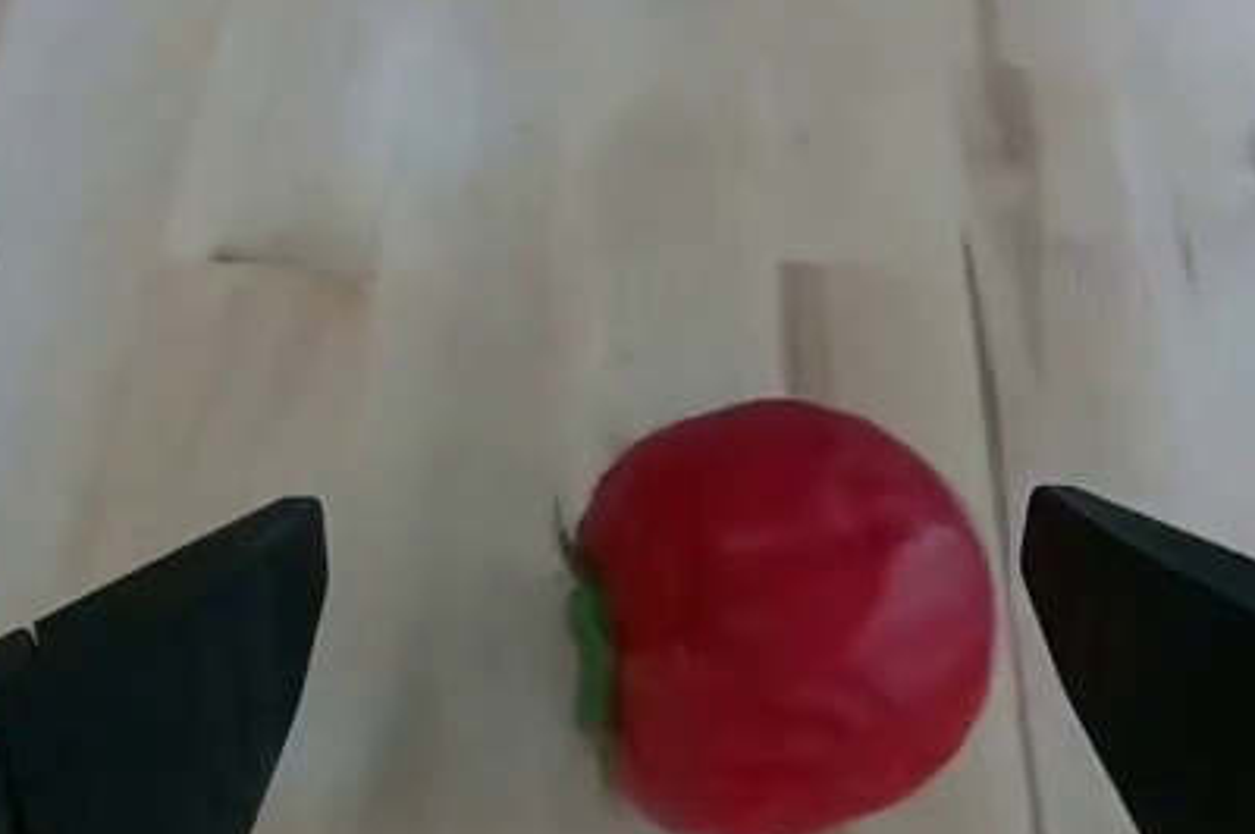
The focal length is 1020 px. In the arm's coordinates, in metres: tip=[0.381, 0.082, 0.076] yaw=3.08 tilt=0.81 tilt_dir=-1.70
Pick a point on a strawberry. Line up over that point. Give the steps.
Strawberry: at (782, 616)
Spot straight below the gripper: (668, 611)
Offset right in the image: about 0.014 m
Offset up in the image: about -0.001 m
Image right, in the arm's axes = (cos(yaw), sin(yaw)) = (cos(3.08), sin(3.08)) = (-0.998, 0.062)
Image up, in the arm's axes = (-sin(yaw), cos(yaw)) = (-0.062, -0.998)
Move = offset right * image right + offset up * image up = 0.014 * (-0.998, 0.062) + (-0.001) * (-0.062, -0.998) = (-0.014, 0.002) m
Goal = tip + move = (0.381, 0.082) + (-0.014, 0.002) = (0.367, 0.084) m
Length of the move = sqrt((-0.014)^2 + 0.002^2) = 0.014 m
Lined up to begin with (within 0.02 m)? 0.014 < 0.02, so yes
